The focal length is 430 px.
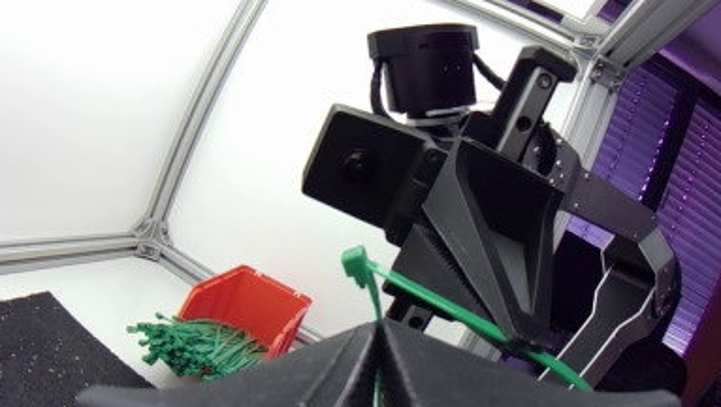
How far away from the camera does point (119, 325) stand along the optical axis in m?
0.565

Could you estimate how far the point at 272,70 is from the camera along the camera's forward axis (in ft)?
2.820

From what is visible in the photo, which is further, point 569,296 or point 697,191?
point 697,191

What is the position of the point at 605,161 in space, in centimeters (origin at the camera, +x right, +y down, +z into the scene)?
(149.4, -27.0, 230.3)

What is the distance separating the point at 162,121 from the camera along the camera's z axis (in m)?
0.810

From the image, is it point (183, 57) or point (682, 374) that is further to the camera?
point (682, 374)

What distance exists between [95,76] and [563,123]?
83.3 cm

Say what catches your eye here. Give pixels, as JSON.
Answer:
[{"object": "strap", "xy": [441, 302]}]

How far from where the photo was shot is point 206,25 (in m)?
0.793

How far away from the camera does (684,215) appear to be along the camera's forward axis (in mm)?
2144

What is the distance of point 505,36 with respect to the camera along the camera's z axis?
0.769 m

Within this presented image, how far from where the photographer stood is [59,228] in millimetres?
638

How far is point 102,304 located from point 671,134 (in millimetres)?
2880

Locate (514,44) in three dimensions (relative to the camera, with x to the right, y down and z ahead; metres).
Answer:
(0.302, -0.318, 0.766)

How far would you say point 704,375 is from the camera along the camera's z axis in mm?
1454

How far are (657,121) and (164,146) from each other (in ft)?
8.960

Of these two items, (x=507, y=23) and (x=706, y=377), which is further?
(x=706, y=377)

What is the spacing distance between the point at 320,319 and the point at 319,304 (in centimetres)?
3.1
